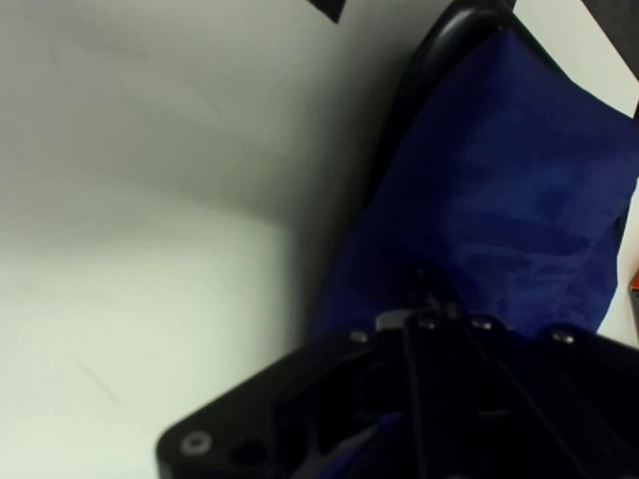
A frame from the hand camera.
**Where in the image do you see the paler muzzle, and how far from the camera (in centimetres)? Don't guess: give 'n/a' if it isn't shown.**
n/a

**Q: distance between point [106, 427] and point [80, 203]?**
8.1 cm

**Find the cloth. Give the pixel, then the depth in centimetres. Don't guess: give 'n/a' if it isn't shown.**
[523, 173], 18.3 cm

